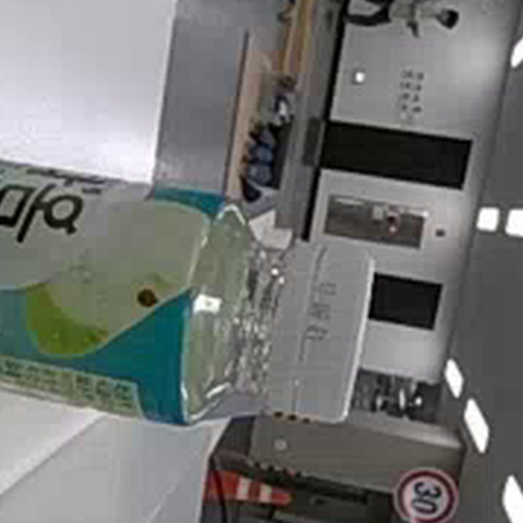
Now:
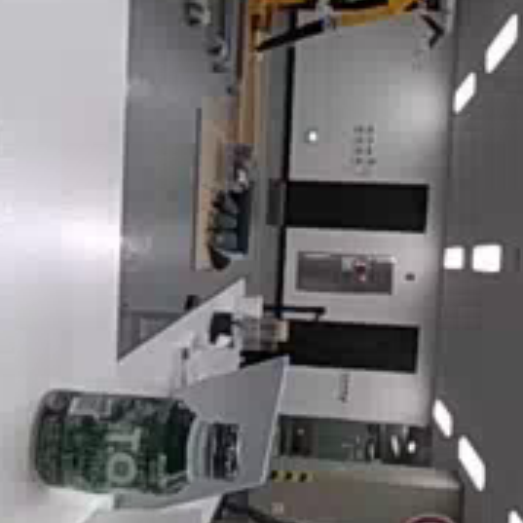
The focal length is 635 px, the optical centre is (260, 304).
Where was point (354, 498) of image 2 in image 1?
[356, 444]
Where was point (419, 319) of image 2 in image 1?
[443, 277]
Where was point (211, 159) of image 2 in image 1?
[254, 89]
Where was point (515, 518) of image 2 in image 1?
[513, 483]
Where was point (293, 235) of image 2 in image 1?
[327, 177]
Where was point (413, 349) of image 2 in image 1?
[433, 306]
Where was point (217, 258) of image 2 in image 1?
[249, 190]
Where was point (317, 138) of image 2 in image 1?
[363, 79]
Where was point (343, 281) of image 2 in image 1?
[372, 230]
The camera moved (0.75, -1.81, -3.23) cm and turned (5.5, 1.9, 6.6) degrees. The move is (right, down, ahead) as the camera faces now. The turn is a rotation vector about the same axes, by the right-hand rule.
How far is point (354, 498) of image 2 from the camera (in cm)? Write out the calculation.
In image 1: (356, 444)
Lens distortion: small
Without the rotation = (356, 444) rotated by (-5.5, -1.9, -6.6) degrees = (356, 497)
Shift in x = 356 - 354 = 2 px, too small to triangulate
Depth by eye ≈ 731.6 cm
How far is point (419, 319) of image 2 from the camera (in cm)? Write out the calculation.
In image 1: (443, 277)
Lens distortion: small
Without the rotation = (443, 277) rotated by (-5.5, -1.9, -6.6) degrees = (419, 318)
Shift in y = 318 - 319 = -1 px, too small to triangulate
Depth by eye ≈ 854.0 cm
